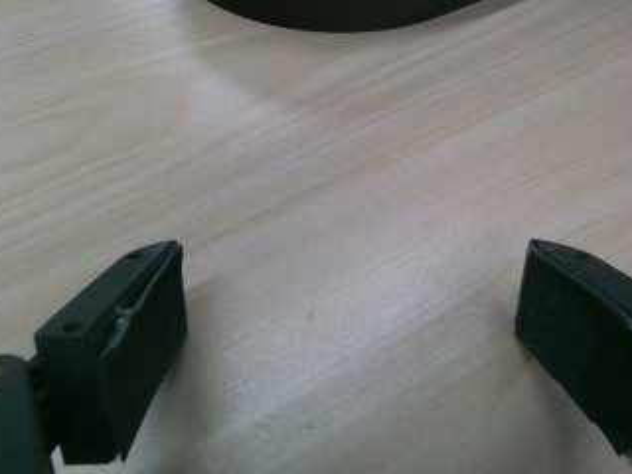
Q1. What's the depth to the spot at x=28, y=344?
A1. 10.6 centimeters.

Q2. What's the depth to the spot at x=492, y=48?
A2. 15.7 centimeters.

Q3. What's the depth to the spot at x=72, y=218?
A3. 12.2 centimeters.

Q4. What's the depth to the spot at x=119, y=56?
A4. 15.2 centimeters.

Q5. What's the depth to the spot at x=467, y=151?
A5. 13.5 centimeters.

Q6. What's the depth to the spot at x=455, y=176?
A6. 13.1 centimeters.

